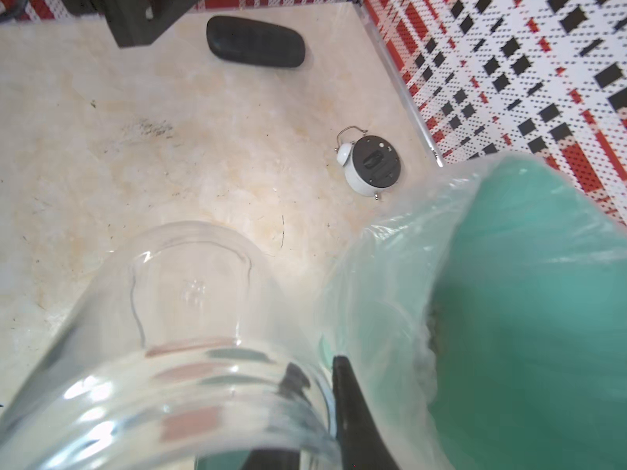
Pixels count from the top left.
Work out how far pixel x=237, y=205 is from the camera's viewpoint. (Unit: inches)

15.5 in.

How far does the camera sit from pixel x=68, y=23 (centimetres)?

38.5 cm.

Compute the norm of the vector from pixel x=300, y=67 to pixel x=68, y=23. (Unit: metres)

0.352 m.

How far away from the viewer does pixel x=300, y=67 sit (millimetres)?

483 mm.

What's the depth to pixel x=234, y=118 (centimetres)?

42.3 cm.

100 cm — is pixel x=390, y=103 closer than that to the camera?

Yes.

